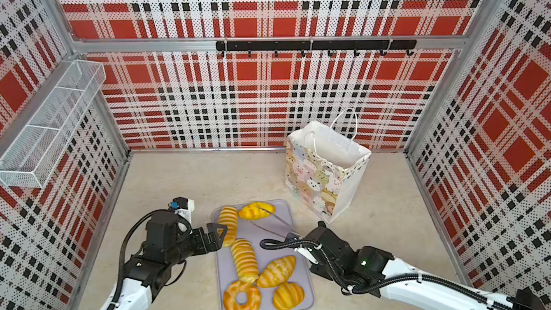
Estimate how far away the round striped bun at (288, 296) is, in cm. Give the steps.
Endpoints: (276, 308), (299, 285)
True span ≈ 8.6 cm
Apparent span = √((299 − 276)² + (308 − 285)²) = 33 px
Focal length ≈ 300 px
Depth = focal length × true span / apparent span = 300 × 8.6 / 33 = 78.2 cm
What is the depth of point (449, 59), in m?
0.969
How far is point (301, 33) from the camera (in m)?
0.909
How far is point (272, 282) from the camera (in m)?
0.859
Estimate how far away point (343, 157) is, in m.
0.945
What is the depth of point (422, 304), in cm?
50.2
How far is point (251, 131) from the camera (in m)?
1.242
